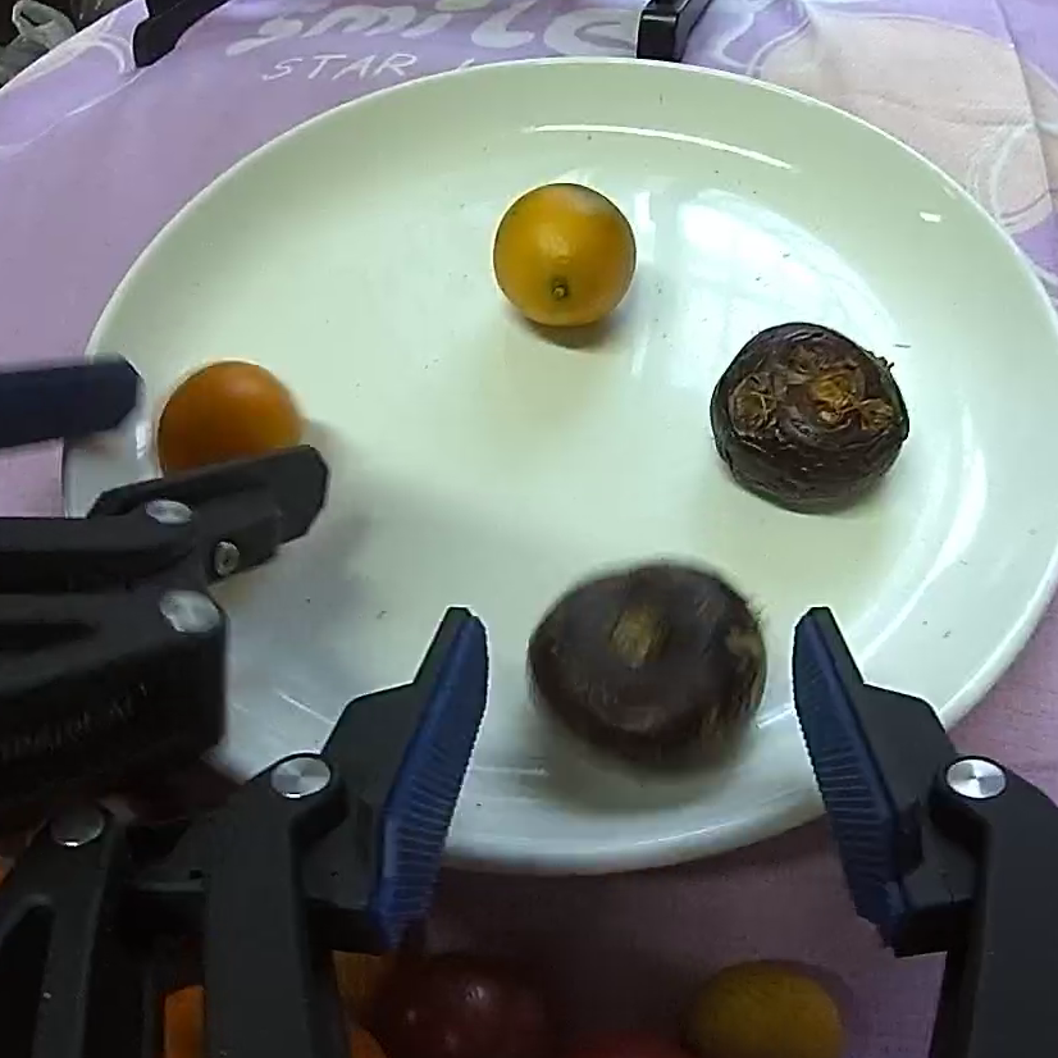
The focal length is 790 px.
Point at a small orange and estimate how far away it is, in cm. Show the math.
Pixel: (562, 240)
Opposite edges: (564, 183), (564, 327)
Apparent span = 327 − 183 = 144 px
Real span ≈ 3.7 cm
Depth = focal length × real span / apparent span = 790 × 3.7 / 144 = 20.3 cm
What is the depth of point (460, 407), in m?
0.199
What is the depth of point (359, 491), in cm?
18.2
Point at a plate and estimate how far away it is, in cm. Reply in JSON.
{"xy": [506, 460], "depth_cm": 18.9}
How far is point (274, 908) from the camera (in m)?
0.054
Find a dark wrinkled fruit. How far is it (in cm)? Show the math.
Pixel: (805, 414)
Opposite edges: (726, 370), (887, 468)
Apparent span = √((887 − 726)² + (468 − 370)²) = 188 px
Real span ≈ 4.2 cm
Depth = focal length × real span / apparent span = 790 × 4.2 / 188 = 17.6 cm
